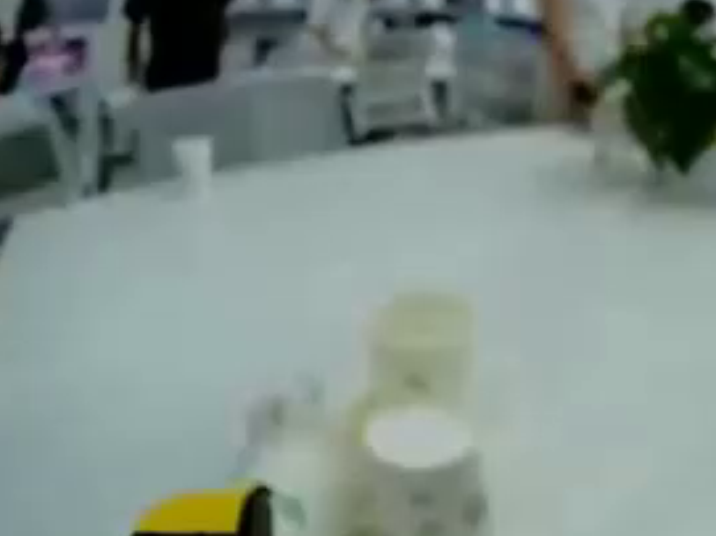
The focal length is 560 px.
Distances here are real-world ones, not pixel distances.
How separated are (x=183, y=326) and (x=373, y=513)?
33.4 centimetres

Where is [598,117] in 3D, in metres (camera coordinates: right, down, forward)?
(0.422, -0.276, 0.923)

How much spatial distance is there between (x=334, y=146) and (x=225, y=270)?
63.6cm

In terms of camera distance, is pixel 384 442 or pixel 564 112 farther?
pixel 564 112

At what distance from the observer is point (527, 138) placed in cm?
130.3

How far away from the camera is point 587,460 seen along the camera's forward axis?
0.317 metres

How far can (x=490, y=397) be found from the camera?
39.2cm

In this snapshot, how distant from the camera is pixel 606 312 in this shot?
19.03 inches

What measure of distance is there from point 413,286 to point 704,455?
1.101ft

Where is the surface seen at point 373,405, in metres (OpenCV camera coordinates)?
(0.006, 0.075, 0.310)

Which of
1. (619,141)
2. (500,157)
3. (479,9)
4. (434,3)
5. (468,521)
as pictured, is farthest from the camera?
(434,3)

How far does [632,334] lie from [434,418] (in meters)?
0.272

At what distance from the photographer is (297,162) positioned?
1.142 meters

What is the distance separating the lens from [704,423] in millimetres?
324

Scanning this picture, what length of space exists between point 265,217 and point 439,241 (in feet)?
0.905

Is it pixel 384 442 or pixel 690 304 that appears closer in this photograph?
pixel 384 442

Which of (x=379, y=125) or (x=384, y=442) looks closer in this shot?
(x=384, y=442)

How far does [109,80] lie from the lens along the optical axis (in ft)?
9.987

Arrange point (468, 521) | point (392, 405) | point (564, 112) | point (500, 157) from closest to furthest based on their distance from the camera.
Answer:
point (468, 521) → point (392, 405) → point (500, 157) → point (564, 112)

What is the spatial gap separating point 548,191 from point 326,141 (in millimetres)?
535

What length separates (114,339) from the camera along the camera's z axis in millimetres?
513

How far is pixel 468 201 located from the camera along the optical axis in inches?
32.54

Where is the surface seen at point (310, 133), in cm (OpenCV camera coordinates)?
(-11.3, -28.0, 119.1)
